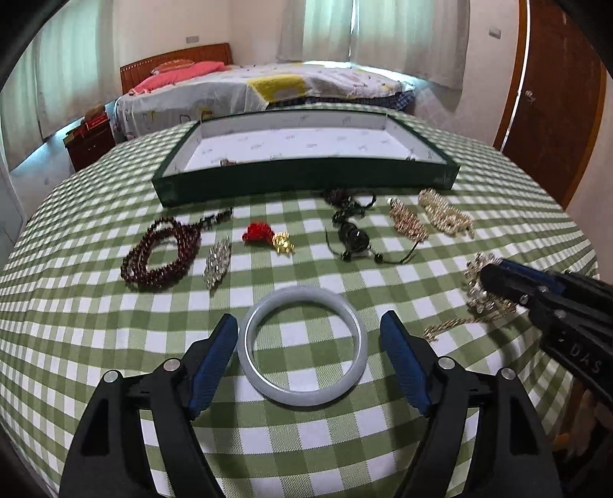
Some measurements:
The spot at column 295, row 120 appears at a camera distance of 34.4 cm.
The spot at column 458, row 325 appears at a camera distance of 12.8 cm.
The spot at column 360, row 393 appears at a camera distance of 10.4 cm.
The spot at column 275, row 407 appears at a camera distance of 9.8 cm.
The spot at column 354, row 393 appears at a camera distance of 10.4 cm.
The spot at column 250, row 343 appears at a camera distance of 11.9 cm.
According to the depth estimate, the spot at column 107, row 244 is 16.8 cm from the camera.
